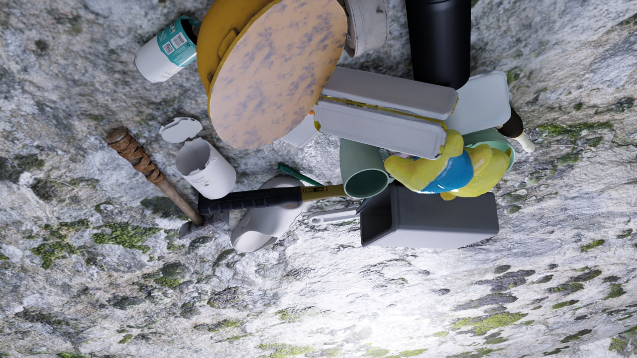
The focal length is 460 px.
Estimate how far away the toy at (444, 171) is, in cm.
77.3
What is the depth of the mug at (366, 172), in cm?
84.9
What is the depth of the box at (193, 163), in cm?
79.7
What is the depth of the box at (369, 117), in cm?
69.0
